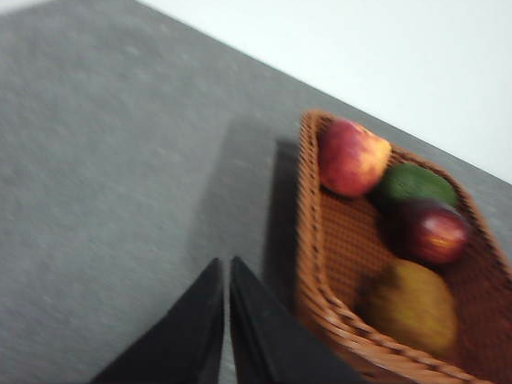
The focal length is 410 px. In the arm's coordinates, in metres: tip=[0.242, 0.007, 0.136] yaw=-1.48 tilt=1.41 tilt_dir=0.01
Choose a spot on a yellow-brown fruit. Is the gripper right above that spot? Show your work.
Yellow-brown fruit: pixel (411, 305)
Spot straight below the gripper: below the picture
Offset right in the picture ≈ 0.154 m
Offset up in the picture ≈ 0.092 m
Picture right, in the arm's axes = (cos(yaw), sin(yaw)) = (cos(-1.48), sin(-1.48)) = (0.091, -0.996)
Picture up, in the arm's axes = (-sin(yaw), cos(yaw)) = (0.996, 0.091)
Move = offset right × picture right + offset up × picture up = 0.154 × (0.091, -0.996) + 0.092 × (0.996, 0.091) = (0.106, -0.145) m
New position = tip + move = (0.242, 0.007) + (0.106, -0.145) = (0.348, -0.138) m
Distance to move = √(0.106² + (-0.145)²) = 0.180 m
Lined up (within 0.02 m)? 0.180 ≥ 0.02, so no
